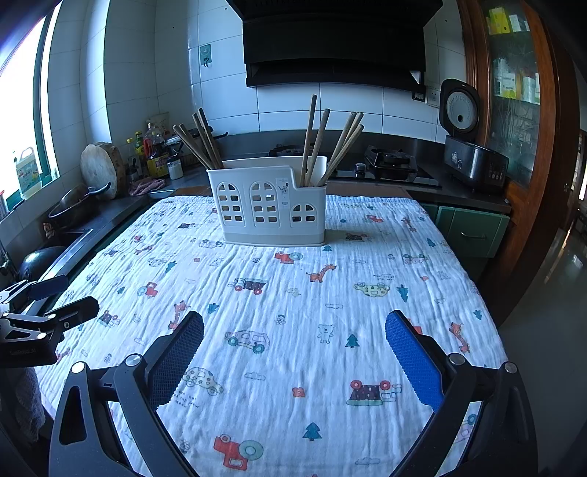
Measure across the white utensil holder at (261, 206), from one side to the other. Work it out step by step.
Actual size ≈ 15.5 cm
Opposite edges: (266, 157), (267, 246)
Apparent size = √((267 − 266)² + (246 − 157)²) = 89 px
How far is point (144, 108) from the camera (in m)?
0.895
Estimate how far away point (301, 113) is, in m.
1.007
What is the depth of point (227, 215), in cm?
37.7
